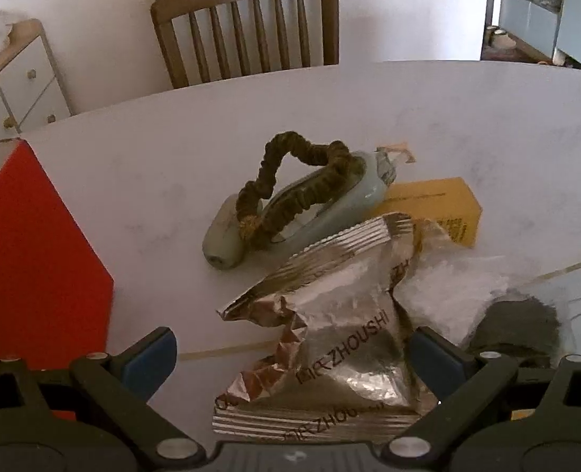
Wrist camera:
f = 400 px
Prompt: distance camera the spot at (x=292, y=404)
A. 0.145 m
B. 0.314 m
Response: A

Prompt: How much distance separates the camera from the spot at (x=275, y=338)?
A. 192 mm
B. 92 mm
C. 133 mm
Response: A

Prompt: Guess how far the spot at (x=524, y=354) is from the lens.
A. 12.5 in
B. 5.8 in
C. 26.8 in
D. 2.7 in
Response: B

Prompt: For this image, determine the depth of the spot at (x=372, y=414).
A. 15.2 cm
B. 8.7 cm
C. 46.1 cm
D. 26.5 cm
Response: A

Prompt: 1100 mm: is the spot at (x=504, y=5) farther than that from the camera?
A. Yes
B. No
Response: A

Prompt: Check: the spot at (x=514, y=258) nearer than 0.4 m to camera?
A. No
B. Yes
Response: B

